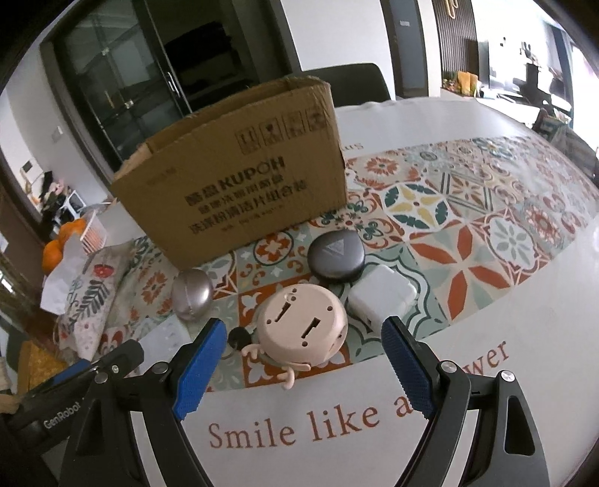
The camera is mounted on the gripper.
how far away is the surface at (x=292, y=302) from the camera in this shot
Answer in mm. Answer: 176 millimetres
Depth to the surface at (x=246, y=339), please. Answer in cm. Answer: 19.8 centimetres
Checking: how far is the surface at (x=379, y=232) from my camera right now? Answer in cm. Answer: 24.3 centimetres
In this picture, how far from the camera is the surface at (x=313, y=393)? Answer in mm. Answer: 160 millimetres
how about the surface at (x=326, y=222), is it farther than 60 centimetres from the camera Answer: no
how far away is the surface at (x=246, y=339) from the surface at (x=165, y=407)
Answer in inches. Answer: 5.8 inches
